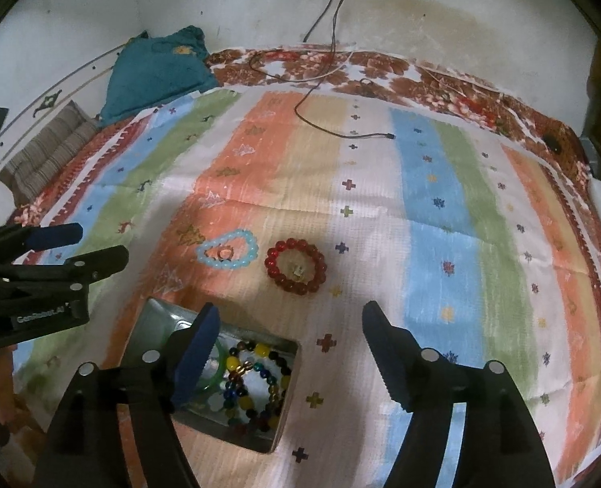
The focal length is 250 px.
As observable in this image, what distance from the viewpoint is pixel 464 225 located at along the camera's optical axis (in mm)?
306

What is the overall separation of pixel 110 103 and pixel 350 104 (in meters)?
0.764

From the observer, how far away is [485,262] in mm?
273

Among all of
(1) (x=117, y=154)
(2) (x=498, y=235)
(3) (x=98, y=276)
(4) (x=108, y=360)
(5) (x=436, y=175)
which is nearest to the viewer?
(3) (x=98, y=276)

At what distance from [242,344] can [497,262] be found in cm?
35.3

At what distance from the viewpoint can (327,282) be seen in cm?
26.7

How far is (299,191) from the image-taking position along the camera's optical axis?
13.58 inches

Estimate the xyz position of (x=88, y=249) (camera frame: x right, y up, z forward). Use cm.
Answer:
(-34.2, -0.7, 28.9)

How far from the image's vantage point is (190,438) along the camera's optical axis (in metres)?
0.163

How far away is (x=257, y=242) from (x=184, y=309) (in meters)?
0.137

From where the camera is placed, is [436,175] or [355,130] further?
[355,130]

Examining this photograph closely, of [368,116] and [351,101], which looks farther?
[351,101]

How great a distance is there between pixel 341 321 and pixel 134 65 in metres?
1.048

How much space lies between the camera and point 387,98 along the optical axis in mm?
562

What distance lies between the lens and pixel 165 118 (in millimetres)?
510

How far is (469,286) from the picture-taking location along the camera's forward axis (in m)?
0.256

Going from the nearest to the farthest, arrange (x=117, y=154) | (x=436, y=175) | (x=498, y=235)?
(x=498, y=235)
(x=436, y=175)
(x=117, y=154)

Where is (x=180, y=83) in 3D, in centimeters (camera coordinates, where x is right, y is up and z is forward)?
(-36.8, 49.8, 57.8)

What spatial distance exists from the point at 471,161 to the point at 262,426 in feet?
1.888

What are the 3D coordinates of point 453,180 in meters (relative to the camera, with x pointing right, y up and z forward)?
(0.271, 0.113, 0.367)

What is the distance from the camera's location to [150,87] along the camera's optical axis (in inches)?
21.89

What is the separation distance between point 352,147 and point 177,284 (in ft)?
1.160

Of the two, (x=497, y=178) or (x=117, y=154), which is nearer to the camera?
(x=497, y=178)
